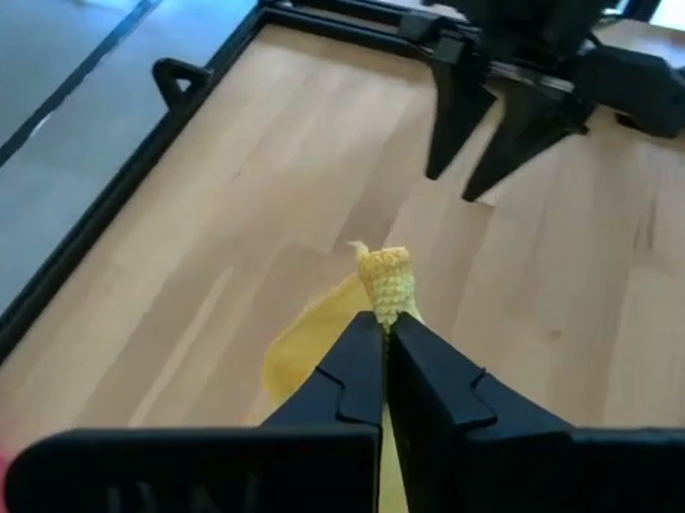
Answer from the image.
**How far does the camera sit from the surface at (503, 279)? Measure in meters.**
0.471

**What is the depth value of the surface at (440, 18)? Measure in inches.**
12.6

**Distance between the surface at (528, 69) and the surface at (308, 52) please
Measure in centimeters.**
43.0

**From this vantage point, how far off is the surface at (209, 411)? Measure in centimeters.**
42.1

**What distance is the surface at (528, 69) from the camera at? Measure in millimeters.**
287

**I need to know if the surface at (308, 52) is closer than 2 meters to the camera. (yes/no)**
yes

